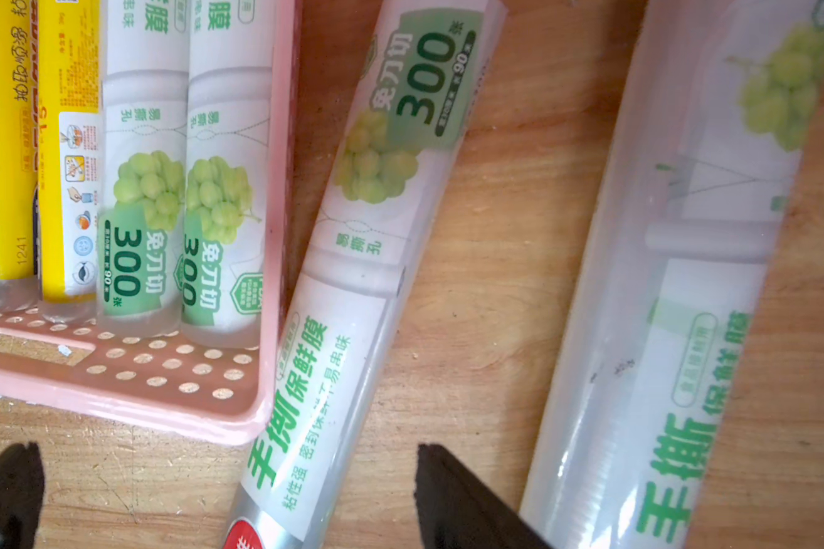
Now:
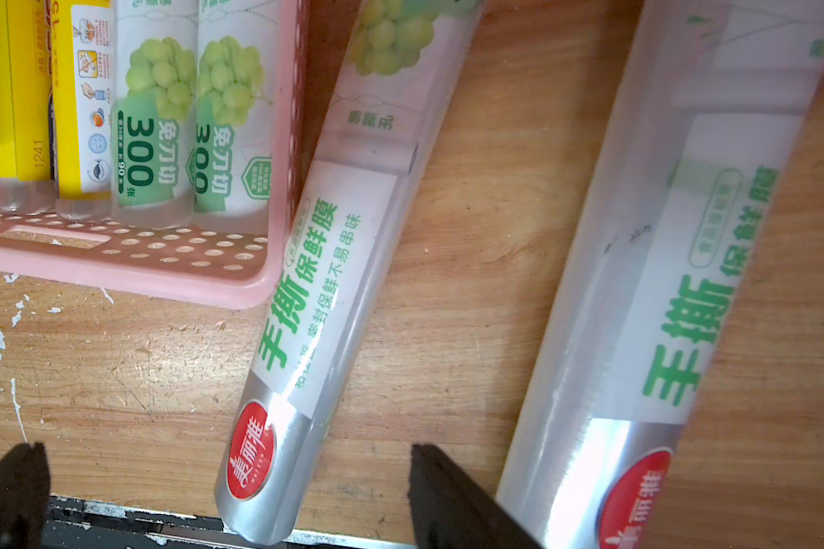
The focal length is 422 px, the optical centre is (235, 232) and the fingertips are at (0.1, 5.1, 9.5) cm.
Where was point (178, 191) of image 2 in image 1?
[165, 299]
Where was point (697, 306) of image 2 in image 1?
[683, 444]
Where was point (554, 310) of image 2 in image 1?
[543, 430]
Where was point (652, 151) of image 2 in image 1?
[630, 287]
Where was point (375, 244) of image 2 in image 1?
[365, 365]
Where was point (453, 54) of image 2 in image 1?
[436, 184]
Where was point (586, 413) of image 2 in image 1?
[579, 544]
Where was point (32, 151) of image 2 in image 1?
[14, 248]
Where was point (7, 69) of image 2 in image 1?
out of view
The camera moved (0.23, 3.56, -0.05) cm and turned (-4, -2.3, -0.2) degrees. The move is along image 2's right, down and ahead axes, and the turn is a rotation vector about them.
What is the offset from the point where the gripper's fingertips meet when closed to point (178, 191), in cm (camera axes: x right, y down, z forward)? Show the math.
Same point in image 1: (165, 299)
Lens distortion: small, but non-square pixels can throw off triangulation
Depth ≈ 21.2 cm
Right of the camera ≈ -2.9 cm
Down from the camera ≈ -1.9 cm
From the fingertips = (right, down, depth) - fingertips = (-2.9, -1.9, 21.2) - (0.1, 5.1, 9.5) = (-3.0, -7.0, 11.7) cm
Is that point where the fingertips would close? no
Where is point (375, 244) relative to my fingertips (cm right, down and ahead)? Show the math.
Same point in image 1: (365, 365)
Lens distortion: small, but non-square pixels can throw off triangulation
Depth ≈ 18.1 cm
Right of the camera = (x - centre x) * depth / focal length = (375 - 235) * 18.1 / 422 = 6.0 cm
Down from the camera = (y - centre y) * depth / focal length = (244 - 232) * 18.1 / 422 = 0.5 cm
From the fingertips = (right, down, depth) - fingertips = (6.0, 0.5, 18.1) - (0.1, 5.1, 9.5) = (5.9, -4.6, 8.6) cm
Is that point where the fingertips would close? no
